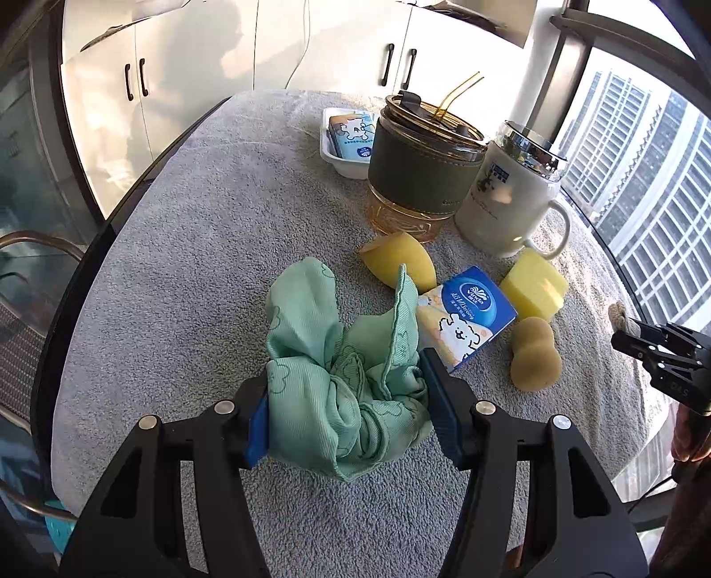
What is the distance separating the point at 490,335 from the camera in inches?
6.38

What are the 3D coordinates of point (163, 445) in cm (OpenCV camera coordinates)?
(-5.5, 4.6, 5.5)

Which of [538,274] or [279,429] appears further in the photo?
[538,274]

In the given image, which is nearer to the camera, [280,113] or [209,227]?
[209,227]

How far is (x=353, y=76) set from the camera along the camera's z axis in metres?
0.573

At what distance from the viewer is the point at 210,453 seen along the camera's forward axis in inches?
2.11

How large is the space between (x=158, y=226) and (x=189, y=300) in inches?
4.03

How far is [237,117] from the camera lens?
1.269ft

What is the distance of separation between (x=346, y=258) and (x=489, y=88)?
2.578 ft

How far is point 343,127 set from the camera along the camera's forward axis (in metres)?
0.281

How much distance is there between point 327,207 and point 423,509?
25.1cm

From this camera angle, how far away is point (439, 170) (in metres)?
0.169

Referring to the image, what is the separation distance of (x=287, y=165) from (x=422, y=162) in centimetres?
18.2

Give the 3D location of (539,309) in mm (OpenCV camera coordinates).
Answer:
(149, 20, 182)

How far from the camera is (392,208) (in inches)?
8.28

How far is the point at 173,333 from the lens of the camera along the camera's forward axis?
0.507 ft

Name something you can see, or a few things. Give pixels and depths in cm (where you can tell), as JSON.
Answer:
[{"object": "crumpled green cloth", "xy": [338, 356], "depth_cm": 10.2}, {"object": "grey towel-covered table", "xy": [200, 267], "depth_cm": 19.0}, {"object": "blue tissue pack", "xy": [461, 319], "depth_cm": 16.4}, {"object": "white tray", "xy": [349, 170], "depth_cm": 26.9}, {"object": "teardrop-shaped yellow sponge", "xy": [397, 258]}]

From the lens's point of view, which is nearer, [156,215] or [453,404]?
[453,404]
